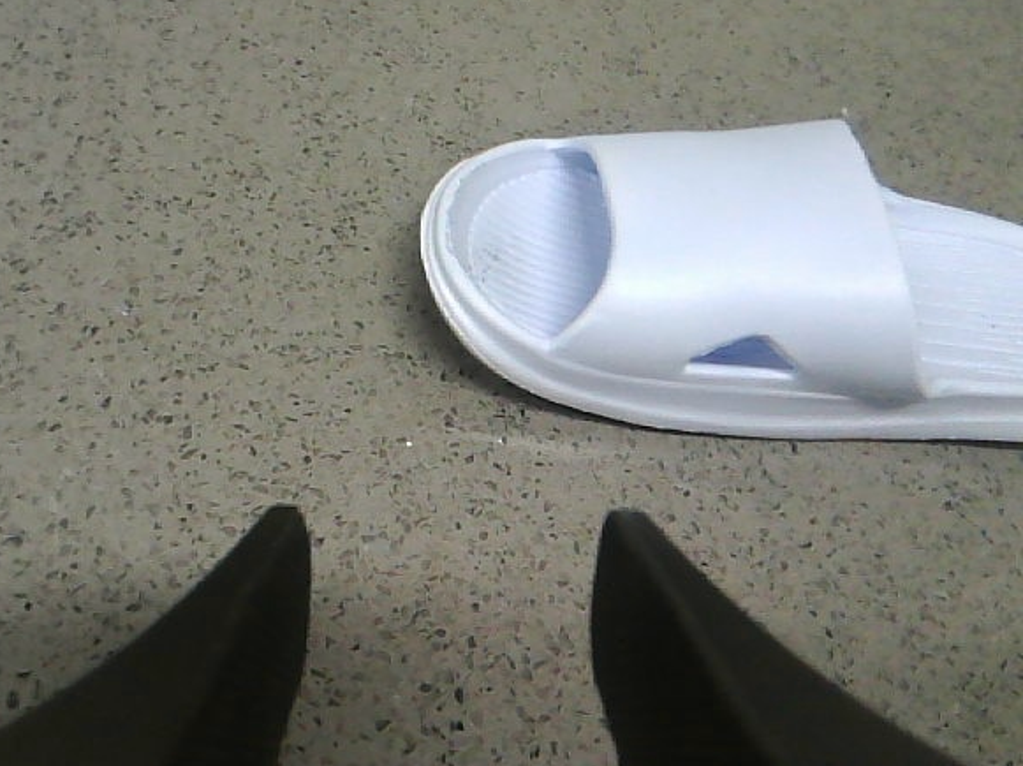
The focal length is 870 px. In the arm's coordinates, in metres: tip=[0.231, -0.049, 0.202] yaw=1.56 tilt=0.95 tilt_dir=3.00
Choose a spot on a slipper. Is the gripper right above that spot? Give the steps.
Slipper: pixel (715, 282)
Where the gripper would land: (362, 699)
Gap right in the image ≈ 0.080 m
Gap up in the image ≈ 0.098 m
Image right, in the arm's axes = (cos(yaw), sin(yaw)) = (cos(1.56), sin(1.56)) = (0.011, 1.000)
Image up, in the arm's axes = (-sin(yaw), cos(yaw)) = (-1.000, 0.011)
Move = gap right × image right + gap up × image up = 0.080 × (0.011, 1.000) + 0.098 × (-1.000, 0.011) = (-0.097, 0.081) m
Goal = tip + move = (0.231, -0.049) + (-0.097, 0.081) = (0.134, 0.032) m
Length of the move = √((-0.097)² + 0.081²) = 0.126 m
Lined up (within 0.02 m)? 0.126 ≥ 0.02, so no
